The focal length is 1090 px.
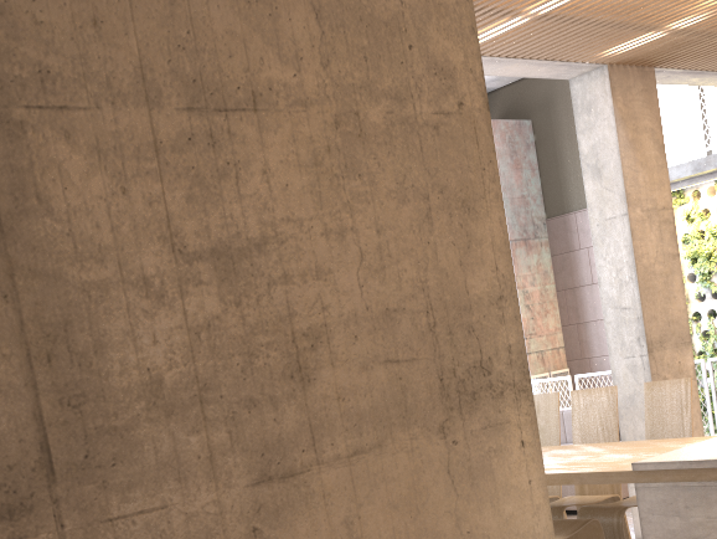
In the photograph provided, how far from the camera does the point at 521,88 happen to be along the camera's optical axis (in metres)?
16.1

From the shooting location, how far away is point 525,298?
1533 cm

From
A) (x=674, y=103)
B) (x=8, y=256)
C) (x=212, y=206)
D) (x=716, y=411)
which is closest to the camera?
(x=8, y=256)

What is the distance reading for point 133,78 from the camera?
280cm

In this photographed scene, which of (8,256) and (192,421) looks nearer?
(8,256)

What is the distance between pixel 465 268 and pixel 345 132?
0.56 meters

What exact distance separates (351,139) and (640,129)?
16.4ft

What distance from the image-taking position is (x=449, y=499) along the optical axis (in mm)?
3202

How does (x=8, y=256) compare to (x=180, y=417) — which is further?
(x=180, y=417)

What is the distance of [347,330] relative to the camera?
3.07 meters

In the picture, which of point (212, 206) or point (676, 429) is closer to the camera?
point (212, 206)

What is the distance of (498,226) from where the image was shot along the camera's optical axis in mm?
3517

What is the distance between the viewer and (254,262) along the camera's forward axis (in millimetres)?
2917

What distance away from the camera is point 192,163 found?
286 centimetres

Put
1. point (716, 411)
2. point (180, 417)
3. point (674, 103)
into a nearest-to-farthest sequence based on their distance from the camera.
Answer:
point (180, 417)
point (716, 411)
point (674, 103)

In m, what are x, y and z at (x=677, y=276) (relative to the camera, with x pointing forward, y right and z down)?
(7.79, 2.26, 0.05)

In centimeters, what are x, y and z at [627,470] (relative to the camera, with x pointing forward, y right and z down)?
(500, 126, 93)

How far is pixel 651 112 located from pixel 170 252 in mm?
5766

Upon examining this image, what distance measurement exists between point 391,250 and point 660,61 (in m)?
5.18

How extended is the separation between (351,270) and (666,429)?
3.73m

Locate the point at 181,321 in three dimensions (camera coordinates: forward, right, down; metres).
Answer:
(2.75, -0.44, 0.13)

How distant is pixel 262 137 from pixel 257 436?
79 centimetres

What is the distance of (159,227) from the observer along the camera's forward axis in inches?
109
